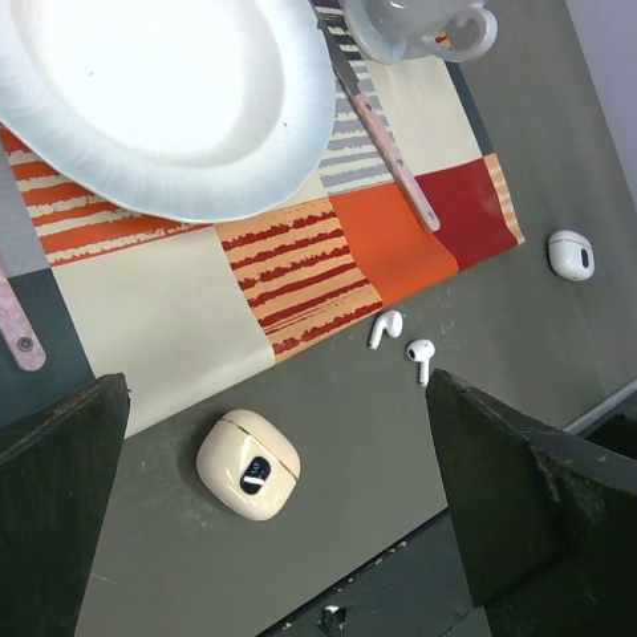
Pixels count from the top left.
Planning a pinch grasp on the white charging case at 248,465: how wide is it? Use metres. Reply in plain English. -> A grasp on the white charging case at 248,465 requires a jaw opening of about 0.052 m.
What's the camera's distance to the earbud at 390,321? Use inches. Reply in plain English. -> The depth of the earbud at 390,321 is 13.6 in.
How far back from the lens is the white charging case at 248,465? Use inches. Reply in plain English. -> The z-distance from the camera to the white charging case at 248,465 is 9.9 in.
